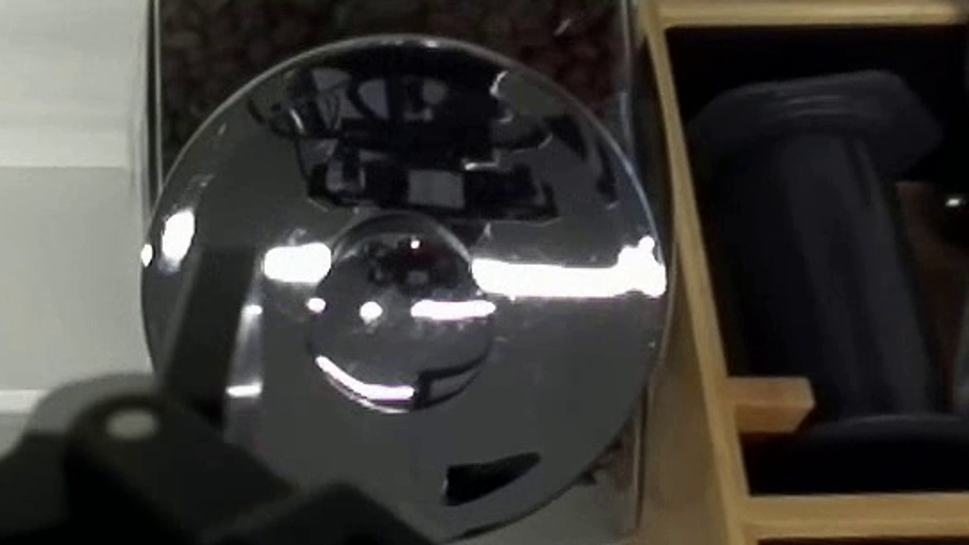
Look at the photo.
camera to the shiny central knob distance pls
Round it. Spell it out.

twelve inches

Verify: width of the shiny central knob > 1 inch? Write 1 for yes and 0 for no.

1

